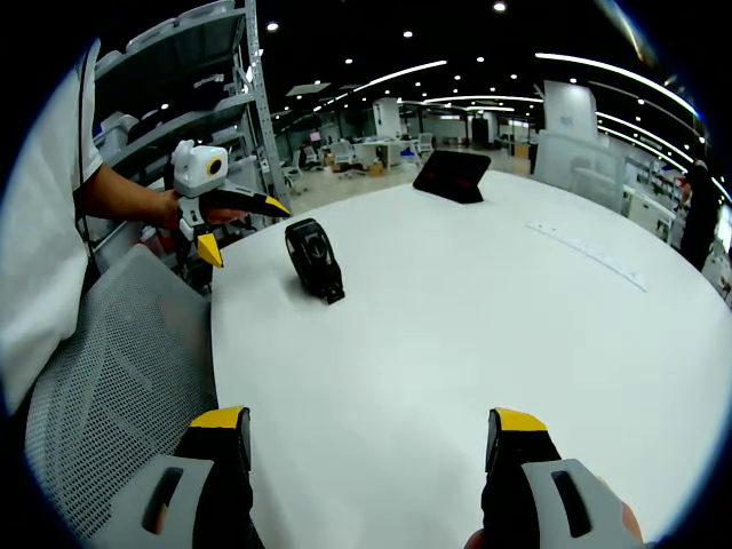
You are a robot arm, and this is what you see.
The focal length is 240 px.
- farther of pixel x=300, y=132 and pixel x=267, y=256: pixel x=300, y=132
- camera-to-pixel x=464, y=112 distance: 4.57 metres
- pixel x=255, y=255 camera depth: 0.44 metres
- nearest pick (pixel x=508, y=190, pixel x=398, y=172): pixel x=508, y=190
- pixel x=358, y=185 depth value: 3.50 metres
